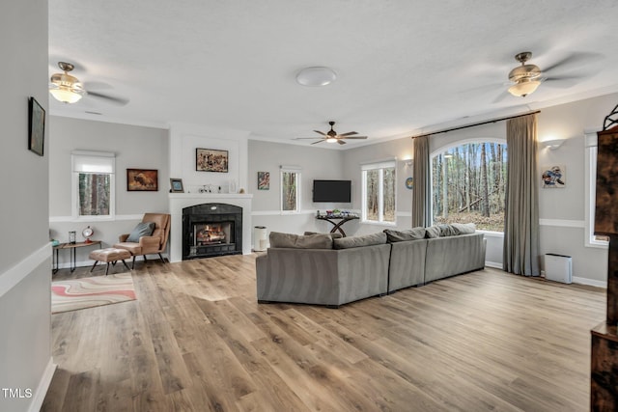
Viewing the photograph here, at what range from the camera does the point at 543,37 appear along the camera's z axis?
9.27 feet

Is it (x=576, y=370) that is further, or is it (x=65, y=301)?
(x=65, y=301)

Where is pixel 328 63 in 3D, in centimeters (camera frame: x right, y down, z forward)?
(23, -164, 341)

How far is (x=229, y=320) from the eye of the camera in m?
3.12

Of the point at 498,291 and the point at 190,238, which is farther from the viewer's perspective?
the point at 190,238

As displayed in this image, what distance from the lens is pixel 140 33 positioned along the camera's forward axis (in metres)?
2.77

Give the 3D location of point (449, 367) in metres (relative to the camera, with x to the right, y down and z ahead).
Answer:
(1.07, 1.23, 2.26)

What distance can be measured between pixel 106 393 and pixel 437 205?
649 centimetres

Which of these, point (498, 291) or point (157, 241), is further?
point (157, 241)

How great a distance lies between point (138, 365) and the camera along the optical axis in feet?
7.51

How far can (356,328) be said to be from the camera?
2.92 metres

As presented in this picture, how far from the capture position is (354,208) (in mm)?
8602

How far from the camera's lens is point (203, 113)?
5.45 metres

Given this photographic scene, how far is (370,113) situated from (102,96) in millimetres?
4275

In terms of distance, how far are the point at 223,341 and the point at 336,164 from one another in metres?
6.95

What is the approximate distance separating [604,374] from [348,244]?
241 cm

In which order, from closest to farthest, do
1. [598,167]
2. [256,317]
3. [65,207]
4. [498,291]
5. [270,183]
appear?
1. [598,167]
2. [256,317]
3. [498,291]
4. [65,207]
5. [270,183]

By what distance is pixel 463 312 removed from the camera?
11.0 feet

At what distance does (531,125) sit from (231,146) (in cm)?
577

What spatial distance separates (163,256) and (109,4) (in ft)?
16.5

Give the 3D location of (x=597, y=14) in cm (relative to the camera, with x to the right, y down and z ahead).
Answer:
(241, -160, 248)

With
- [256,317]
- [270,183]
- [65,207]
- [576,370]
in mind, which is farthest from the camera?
[270,183]

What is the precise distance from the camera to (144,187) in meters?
6.15
